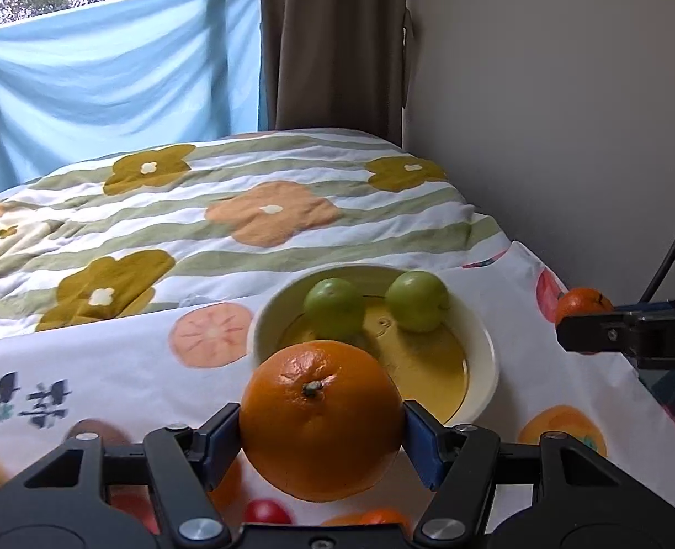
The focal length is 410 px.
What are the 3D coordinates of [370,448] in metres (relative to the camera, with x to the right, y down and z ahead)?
(0.010, 0.054, 0.119)

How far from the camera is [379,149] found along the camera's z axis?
1.268m

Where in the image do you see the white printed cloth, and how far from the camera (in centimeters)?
(70, 349), 33.9 centimeters

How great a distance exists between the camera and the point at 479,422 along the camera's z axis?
0.994ft

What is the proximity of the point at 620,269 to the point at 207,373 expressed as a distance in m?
0.849

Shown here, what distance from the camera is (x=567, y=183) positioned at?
2.822 feet

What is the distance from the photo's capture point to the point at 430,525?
60mm

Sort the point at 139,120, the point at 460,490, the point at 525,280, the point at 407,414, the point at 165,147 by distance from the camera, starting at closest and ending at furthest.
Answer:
the point at 460,490 < the point at 407,414 < the point at 525,280 < the point at 165,147 < the point at 139,120

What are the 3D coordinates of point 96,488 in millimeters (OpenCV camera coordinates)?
(-48, 42, 64)

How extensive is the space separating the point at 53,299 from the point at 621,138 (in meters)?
1.198

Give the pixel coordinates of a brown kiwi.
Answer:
(95, 429)

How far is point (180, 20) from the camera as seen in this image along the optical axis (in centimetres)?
123.6

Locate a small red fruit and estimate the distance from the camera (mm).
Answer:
[266, 512], 217 mm

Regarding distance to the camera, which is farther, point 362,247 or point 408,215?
point 408,215

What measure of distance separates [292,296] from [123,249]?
58.6cm

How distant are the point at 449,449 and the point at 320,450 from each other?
0.129ft

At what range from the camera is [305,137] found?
1.256 metres

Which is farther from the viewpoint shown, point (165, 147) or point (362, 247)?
point (165, 147)

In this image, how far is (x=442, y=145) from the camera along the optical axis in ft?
4.329

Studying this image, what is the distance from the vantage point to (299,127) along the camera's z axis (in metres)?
1.487
